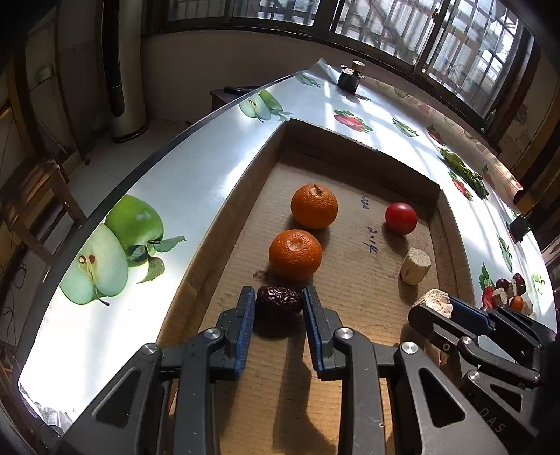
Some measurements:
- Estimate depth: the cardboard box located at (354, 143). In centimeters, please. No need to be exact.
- 20 cm
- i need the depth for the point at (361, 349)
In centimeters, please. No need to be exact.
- 7 cm
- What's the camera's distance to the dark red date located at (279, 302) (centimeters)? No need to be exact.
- 12 cm
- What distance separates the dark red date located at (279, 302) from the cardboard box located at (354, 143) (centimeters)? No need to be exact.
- 18 cm
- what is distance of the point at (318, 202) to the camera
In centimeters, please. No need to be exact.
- 15 cm
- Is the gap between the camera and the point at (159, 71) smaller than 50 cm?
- no
